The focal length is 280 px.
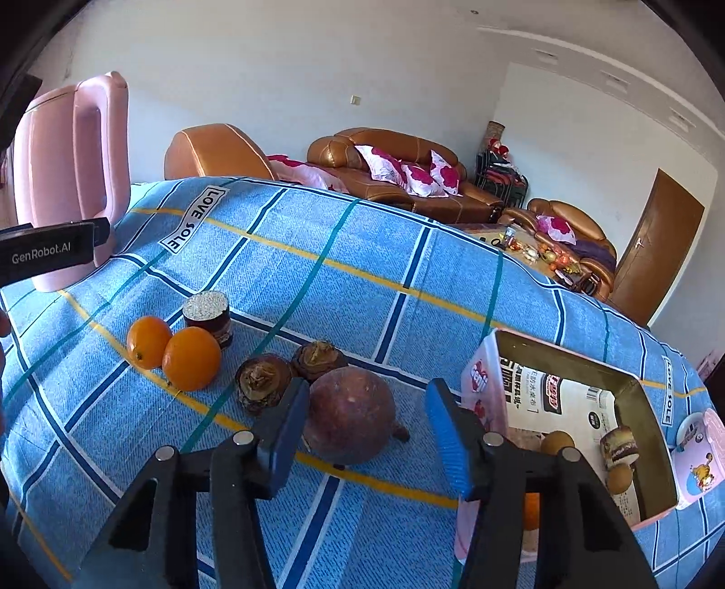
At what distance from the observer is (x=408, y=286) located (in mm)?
236

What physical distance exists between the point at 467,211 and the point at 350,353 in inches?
104.92

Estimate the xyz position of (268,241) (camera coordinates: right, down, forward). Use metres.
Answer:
(-0.090, -0.066, 0.243)

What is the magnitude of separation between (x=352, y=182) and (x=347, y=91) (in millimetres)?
1130

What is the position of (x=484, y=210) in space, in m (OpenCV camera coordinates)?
(1.276, -1.097, 2.667)

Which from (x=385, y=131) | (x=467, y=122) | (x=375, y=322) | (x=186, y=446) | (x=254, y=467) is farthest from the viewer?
(x=467, y=122)

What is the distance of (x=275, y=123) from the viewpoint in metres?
1.781

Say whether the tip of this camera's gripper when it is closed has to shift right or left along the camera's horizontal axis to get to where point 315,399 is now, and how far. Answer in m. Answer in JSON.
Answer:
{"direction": "left", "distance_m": 0.024}

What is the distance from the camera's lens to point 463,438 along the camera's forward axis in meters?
0.072

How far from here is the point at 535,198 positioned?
3.219m

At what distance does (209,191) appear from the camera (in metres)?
0.261

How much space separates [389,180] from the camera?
76.11 inches

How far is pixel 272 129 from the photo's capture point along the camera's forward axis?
5.923ft

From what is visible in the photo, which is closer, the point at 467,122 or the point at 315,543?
the point at 315,543

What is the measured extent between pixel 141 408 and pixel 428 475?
6.88 inches

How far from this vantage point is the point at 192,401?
5.39 inches

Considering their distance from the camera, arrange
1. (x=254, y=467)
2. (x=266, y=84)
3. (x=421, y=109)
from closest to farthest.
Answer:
(x=254, y=467), (x=266, y=84), (x=421, y=109)

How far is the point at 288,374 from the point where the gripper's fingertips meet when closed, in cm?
4.5

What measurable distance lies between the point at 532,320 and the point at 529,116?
4466 millimetres

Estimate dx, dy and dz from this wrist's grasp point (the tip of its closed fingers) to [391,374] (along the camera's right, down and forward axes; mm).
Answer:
(17, 6, 59)

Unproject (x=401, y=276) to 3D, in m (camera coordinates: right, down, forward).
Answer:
(0.031, -0.031, 0.240)

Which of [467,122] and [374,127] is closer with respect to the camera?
[374,127]

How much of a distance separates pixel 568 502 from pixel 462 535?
0.093 meters

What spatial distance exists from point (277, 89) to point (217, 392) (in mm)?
2367

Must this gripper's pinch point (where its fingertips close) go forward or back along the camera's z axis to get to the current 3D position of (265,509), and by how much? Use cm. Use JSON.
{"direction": "back", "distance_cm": 2.7}

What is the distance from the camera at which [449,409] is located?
0.087 meters

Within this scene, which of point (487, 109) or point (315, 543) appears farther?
point (487, 109)
